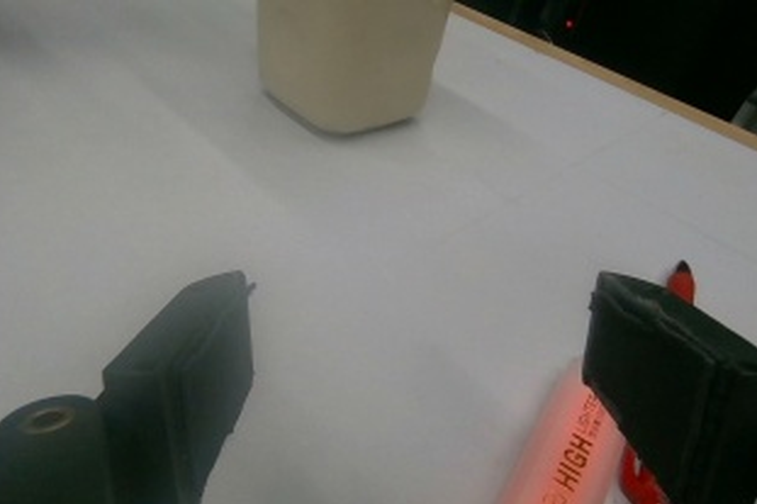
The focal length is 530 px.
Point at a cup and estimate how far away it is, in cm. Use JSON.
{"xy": [349, 57], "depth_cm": 25.3}
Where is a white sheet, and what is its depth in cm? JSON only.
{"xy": [422, 366], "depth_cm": 18.3}
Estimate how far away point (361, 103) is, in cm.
27.4
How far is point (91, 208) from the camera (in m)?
0.216
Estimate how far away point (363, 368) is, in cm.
17.9
